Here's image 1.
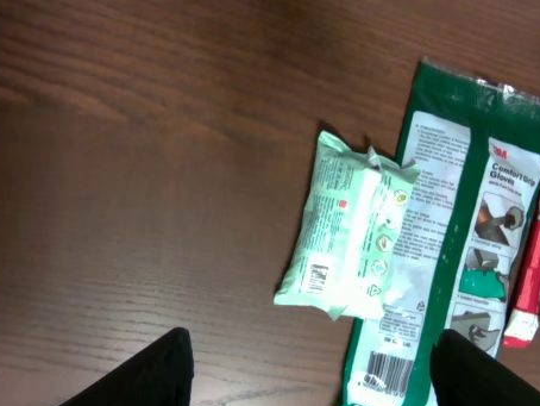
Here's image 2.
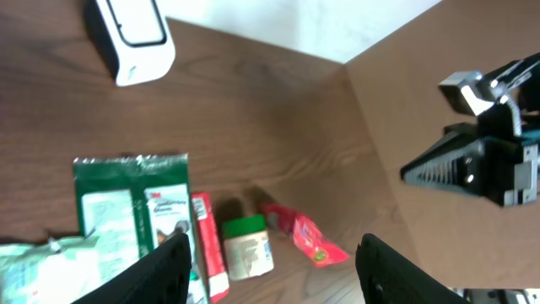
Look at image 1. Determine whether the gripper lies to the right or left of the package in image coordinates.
Left
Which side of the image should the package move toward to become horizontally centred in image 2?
Right
